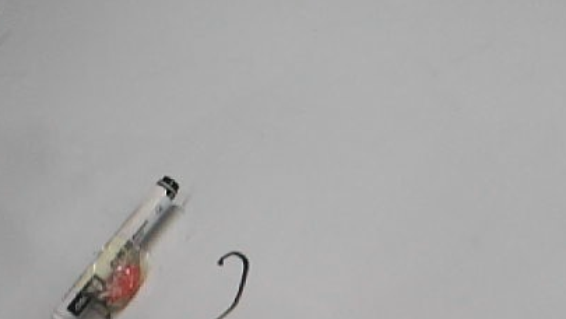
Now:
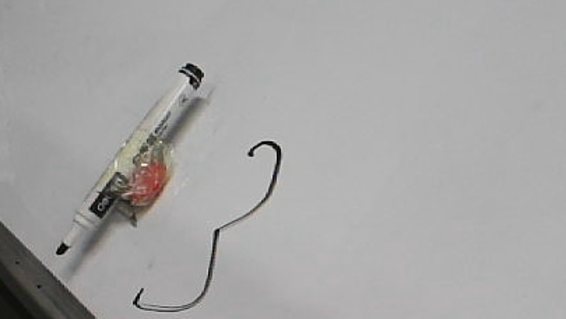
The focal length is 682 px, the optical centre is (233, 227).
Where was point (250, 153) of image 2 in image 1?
[220, 262]
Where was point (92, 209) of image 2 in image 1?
[70, 308]
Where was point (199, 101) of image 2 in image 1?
[174, 208]
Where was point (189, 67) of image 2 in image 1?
[166, 180]
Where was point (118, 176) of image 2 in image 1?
[95, 279]
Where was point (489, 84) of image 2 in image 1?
[429, 218]
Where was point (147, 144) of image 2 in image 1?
[124, 249]
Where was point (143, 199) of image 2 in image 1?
[118, 300]
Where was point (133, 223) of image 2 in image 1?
out of view
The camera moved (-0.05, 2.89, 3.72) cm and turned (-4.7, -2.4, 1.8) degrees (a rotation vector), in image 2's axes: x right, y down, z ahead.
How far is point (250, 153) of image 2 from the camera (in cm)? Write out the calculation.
In image 1: (220, 262)
Lens distortion: small
With the camera's turn undone = (220, 262) rotated by (4.7, 2.4, -1.8) degrees = (249, 206)
Parallax in y = 206 − 153 = 53 px
Pixels from centre = 206 − 227 = -21 px
Depth = (focal length × move down − pixels from centre × move ahead) ÷ parallax = (682 × 2.89 − (-21) × 3.72) ÷ 53 = (1970.98 − (-78.12)) ÷ 53 = 2049.1 ÷ 53 = 38.7 cm
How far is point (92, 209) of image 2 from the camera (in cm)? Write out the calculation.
In image 1: (70, 308)
Lens distortion: small
With the camera's turn undone = (70, 308) rotated by (4.7, 2.4, -1.8) degrees = (103, 256)
Parallax in y = 256 − 209 = 47 px
Pixels from centre = 256 − 227 = 29 px
Depth = (focal length × move down − pixels from centre × move ahead) ÷ parallax = (682 × 2.89 − 29 × 3.72) ÷ 47 = (1970.98 − 107.88) ÷ 47 = 1863.1 ÷ 47 = 39.6 cm
